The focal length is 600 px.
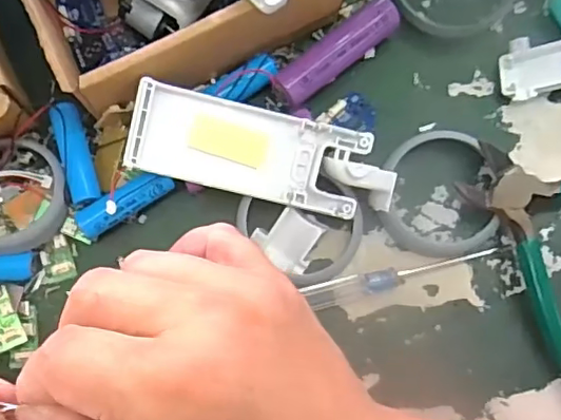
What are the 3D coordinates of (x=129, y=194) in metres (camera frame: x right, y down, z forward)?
(-0.070, -0.007, 0.273)

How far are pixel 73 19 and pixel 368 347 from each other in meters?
0.217

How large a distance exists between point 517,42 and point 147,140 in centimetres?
17.8

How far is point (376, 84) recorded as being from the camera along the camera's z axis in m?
0.308

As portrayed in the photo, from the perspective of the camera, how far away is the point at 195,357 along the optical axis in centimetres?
15.9

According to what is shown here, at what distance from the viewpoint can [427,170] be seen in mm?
298

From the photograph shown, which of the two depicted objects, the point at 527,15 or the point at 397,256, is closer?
the point at 397,256

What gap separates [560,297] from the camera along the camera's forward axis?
0.285 m

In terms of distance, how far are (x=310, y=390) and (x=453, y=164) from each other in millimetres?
158

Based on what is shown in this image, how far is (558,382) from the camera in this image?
27.4cm

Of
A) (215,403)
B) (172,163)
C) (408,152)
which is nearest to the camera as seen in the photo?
(215,403)

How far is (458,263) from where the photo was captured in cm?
28.7

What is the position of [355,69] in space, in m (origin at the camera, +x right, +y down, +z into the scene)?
(0.035, -0.067, 0.310)

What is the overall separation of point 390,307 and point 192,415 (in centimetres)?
14.8

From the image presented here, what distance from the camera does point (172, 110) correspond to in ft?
0.881

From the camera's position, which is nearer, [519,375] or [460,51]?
[519,375]

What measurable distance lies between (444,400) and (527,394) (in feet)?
0.118

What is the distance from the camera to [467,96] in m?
0.308

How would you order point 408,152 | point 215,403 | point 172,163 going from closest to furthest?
point 215,403 → point 172,163 → point 408,152

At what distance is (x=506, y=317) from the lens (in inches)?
11.13

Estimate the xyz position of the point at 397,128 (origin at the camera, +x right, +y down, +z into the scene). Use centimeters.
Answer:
(5.5, -3.8, 30.3)

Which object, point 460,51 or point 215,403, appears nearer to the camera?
point 215,403

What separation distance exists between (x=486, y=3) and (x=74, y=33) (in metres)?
0.202
